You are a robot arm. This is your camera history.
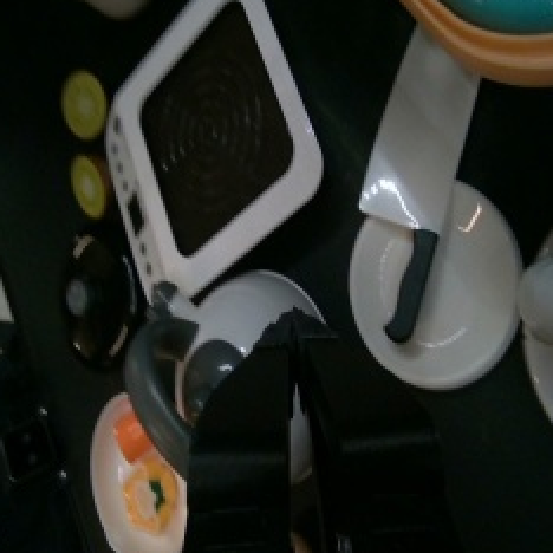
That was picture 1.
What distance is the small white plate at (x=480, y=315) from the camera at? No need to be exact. 23 cm
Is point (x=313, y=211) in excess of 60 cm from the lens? No
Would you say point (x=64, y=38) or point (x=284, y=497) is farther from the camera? Point (x=64, y=38)
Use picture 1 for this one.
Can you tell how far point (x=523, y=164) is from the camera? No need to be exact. 23 cm
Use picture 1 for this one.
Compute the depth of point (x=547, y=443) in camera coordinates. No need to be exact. 22 cm
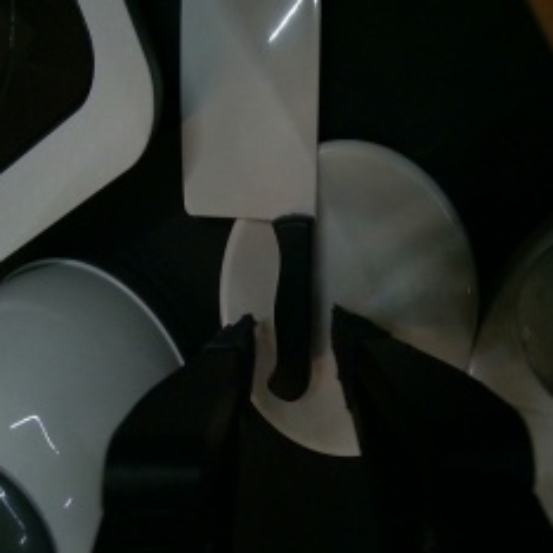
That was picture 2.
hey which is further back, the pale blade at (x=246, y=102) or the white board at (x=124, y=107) The pale blade
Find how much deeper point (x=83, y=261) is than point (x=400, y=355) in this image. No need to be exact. 6 cm
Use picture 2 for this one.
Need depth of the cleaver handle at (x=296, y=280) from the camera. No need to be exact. 15 cm
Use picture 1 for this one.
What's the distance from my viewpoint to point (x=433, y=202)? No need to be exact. 24 cm
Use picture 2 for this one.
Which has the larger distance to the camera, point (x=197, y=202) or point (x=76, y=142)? Point (x=197, y=202)
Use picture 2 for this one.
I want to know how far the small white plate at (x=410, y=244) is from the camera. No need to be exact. 14 cm
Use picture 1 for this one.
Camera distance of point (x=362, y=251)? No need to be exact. 26 cm
